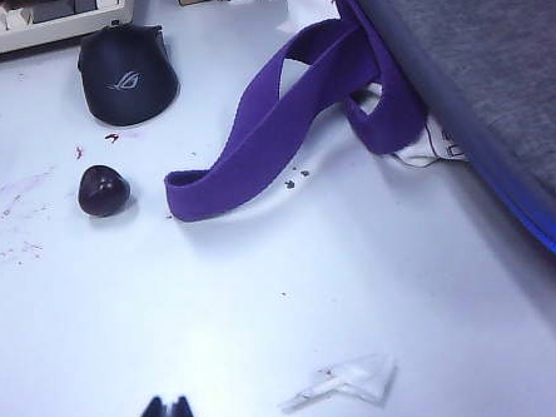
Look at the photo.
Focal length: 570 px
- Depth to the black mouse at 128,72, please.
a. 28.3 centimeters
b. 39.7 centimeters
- b. 39.7 centimeters
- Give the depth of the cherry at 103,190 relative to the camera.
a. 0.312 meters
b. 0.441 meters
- a. 0.312 meters
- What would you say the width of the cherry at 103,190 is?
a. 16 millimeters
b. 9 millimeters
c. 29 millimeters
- c. 29 millimeters
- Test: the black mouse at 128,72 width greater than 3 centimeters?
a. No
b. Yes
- b. Yes
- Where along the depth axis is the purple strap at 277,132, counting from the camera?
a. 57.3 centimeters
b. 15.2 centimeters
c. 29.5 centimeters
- c. 29.5 centimeters
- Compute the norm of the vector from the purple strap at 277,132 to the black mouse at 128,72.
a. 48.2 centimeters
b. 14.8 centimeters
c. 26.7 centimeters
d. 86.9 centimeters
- b. 14.8 centimeters
